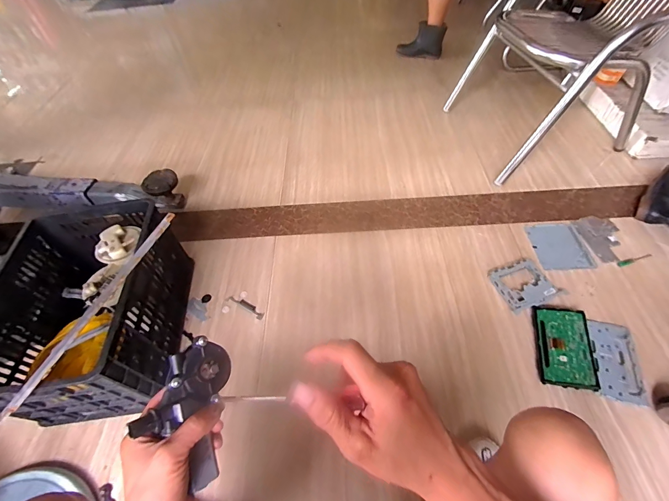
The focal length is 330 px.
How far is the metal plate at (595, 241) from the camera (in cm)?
103.4
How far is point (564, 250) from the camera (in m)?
1.037
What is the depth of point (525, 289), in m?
0.932
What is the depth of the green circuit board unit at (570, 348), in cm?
81.8
